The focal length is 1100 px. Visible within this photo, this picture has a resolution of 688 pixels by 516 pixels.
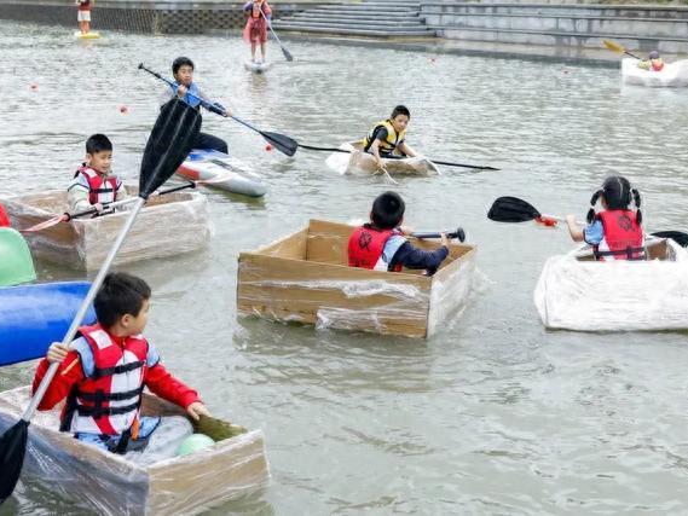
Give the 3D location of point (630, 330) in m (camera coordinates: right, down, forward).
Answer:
(1.71, 0.43, 6.56)

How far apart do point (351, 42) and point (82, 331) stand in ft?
81.7

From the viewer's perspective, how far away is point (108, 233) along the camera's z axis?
7.46 meters

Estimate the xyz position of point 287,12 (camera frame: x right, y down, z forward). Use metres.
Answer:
(-1.75, -7.56, 33.79)

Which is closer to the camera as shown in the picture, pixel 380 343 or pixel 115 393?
pixel 115 393

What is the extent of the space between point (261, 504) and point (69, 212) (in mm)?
4143

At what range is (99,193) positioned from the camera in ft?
25.4

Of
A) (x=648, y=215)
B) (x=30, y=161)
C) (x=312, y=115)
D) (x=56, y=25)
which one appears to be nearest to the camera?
(x=648, y=215)

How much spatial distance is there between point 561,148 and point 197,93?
4.72 m

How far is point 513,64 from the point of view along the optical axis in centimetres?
2357

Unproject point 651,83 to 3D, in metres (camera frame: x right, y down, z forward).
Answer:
(5.34, -3.03, 19.17)

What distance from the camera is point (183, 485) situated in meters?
4.07

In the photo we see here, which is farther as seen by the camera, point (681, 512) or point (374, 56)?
point (374, 56)

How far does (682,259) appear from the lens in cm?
674

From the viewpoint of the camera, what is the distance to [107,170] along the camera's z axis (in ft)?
25.6

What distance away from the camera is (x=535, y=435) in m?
5.19

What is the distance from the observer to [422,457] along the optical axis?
16.2ft

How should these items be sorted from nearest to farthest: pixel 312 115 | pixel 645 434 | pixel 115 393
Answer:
pixel 115 393 < pixel 645 434 < pixel 312 115

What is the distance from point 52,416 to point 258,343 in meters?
1.68

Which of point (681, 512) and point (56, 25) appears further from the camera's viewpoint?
point (56, 25)

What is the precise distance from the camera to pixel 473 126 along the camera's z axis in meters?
15.1

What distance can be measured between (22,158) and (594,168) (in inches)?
245

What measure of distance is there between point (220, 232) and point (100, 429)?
180 inches
